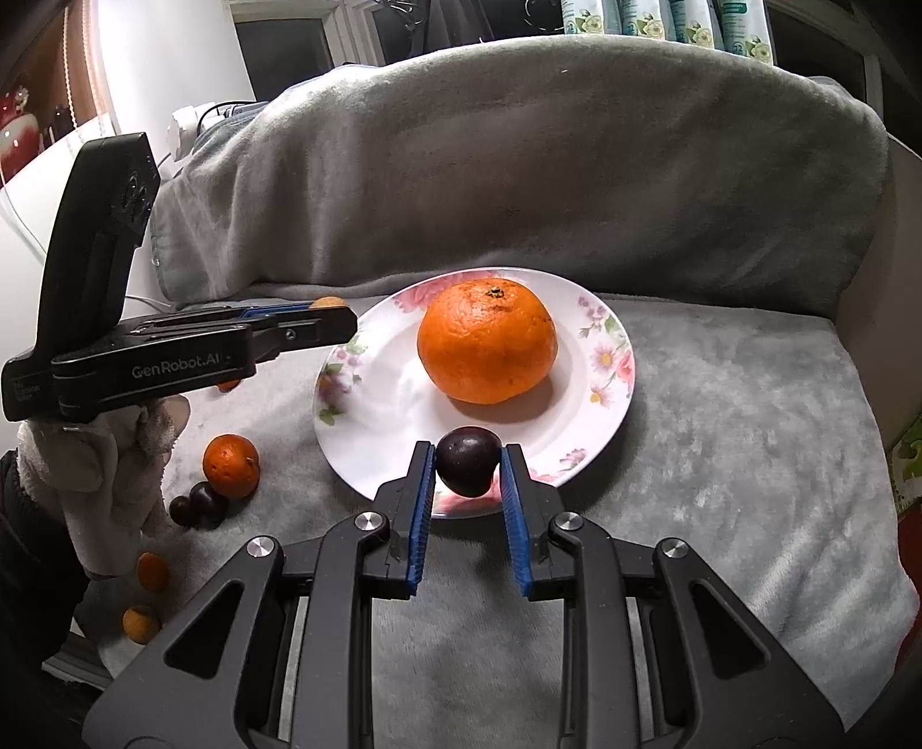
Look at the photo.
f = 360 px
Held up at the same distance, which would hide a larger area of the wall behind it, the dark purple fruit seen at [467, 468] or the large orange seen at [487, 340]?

the large orange

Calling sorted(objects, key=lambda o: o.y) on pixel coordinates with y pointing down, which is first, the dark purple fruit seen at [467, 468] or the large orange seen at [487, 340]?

the large orange

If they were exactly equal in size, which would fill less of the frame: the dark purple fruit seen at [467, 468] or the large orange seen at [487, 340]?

the large orange

